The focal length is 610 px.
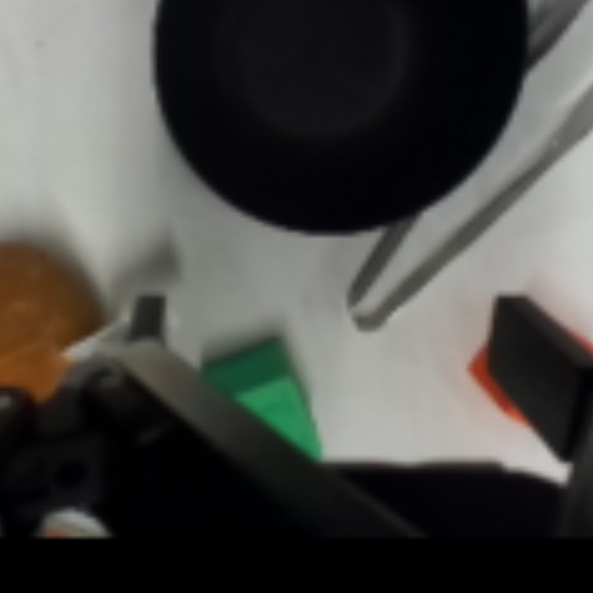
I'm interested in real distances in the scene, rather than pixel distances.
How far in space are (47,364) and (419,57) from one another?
263 millimetres

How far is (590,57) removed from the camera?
1.196 feet

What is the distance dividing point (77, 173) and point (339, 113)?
0.517ft

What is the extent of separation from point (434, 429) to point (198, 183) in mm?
231

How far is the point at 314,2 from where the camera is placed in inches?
12.88

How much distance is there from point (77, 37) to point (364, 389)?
28.3 centimetres

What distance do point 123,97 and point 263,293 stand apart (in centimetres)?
14.8

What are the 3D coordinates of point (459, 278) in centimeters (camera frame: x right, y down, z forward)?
(10.1, -1.2, 40.2)

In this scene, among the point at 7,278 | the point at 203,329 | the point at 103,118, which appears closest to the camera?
the point at 7,278

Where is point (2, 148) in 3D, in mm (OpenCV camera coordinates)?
(-171, -86, 329)

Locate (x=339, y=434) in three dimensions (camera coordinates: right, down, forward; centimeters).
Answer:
(2.7, 9.2, 43.0)

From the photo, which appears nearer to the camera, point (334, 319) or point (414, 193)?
point (414, 193)

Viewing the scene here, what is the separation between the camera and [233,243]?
372 mm

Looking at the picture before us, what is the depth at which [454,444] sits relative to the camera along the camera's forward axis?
0.444 metres

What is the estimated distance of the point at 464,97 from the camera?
0.325m

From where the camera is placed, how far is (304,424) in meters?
0.363

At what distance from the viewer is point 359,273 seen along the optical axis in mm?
389

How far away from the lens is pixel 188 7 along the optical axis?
0.287 meters

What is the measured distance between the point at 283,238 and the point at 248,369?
8.2 cm

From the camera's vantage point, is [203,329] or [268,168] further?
[203,329]

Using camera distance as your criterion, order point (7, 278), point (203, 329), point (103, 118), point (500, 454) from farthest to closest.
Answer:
point (500, 454)
point (203, 329)
point (103, 118)
point (7, 278)

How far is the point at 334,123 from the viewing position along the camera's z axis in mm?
352

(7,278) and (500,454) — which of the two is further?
(500,454)
